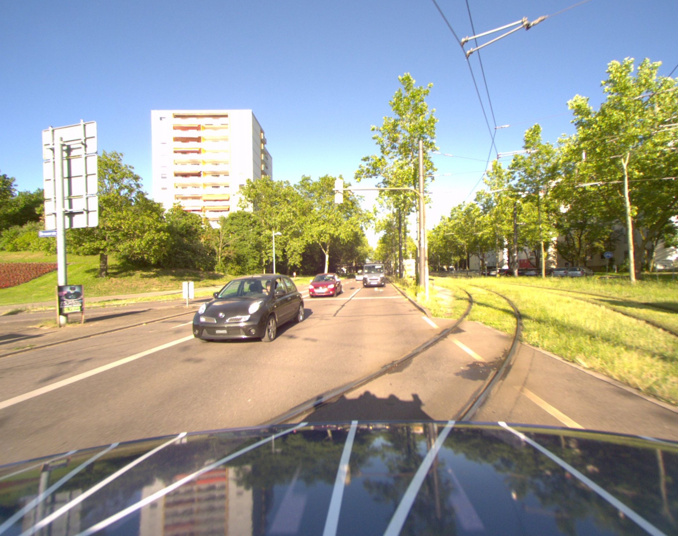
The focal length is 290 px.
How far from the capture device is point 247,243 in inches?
1809

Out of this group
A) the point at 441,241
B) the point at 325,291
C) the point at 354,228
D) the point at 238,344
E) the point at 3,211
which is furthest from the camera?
the point at 441,241

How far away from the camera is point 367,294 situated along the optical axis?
1788 cm

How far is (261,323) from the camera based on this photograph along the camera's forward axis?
6.08 metres

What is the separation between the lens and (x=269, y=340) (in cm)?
627

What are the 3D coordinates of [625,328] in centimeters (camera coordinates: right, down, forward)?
(642, 135, 599)

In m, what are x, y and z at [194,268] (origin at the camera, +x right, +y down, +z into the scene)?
(-17.44, 0.16, 35.93)

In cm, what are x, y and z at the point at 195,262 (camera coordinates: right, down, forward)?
(-1761, -63, 3658)

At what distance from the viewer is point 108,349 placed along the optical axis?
279 inches

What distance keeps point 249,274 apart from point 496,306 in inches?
1558

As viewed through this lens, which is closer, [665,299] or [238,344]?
[238,344]

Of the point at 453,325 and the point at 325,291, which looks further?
the point at 325,291

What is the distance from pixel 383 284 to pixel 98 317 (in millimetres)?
21074

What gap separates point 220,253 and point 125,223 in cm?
1502

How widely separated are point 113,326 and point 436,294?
13.8 m

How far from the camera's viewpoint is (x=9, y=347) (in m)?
7.39

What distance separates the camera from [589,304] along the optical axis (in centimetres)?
910

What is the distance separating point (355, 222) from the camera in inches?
1921

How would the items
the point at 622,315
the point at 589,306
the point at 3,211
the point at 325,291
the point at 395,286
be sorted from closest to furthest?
the point at 622,315, the point at 589,306, the point at 325,291, the point at 395,286, the point at 3,211

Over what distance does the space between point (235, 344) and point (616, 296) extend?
14768 mm

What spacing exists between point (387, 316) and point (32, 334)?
10358 mm

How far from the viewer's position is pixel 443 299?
12.9 meters
